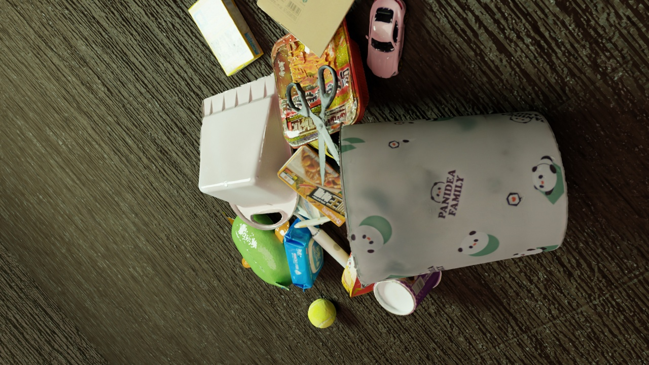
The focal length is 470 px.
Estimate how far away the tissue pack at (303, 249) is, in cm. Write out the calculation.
Endpoints: (297, 218), (312, 286)
True span: about 14.7 cm
Span in pixels = sqrt((312 - 297)^2 + (286 - 218)^2) = 70 px
Depth = focal length * true span / span in pixels = 470 * 14.7 / 70 = 98.7 cm
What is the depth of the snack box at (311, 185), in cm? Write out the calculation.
Endpoints: (280, 168), (344, 222)
True span: about 15.2 cm
Span in pixels = sqrt((344 - 280)^2 + (222 - 168)^2) = 84 px
Depth = focal length * true span / span in pixels = 470 * 15.2 / 84 = 85.0 cm
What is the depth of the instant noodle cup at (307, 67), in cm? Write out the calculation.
Endpoints: (288, 33), (313, 141)
True span: about 17.5 cm
Span in pixels = sqrt((313 - 288)^2 + (141 - 33)^2) = 111 px
Depth = focal length * true span / span in pixels = 470 * 17.5 / 111 = 74.1 cm
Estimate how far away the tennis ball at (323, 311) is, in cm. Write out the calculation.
Endpoints: (322, 298), (322, 328)
True span: about 7.0 cm
Span in pixels = 328 - 298 = 30 px
Depth = focal length * true span / span in pixels = 470 * 7.0 / 30 = 109.7 cm
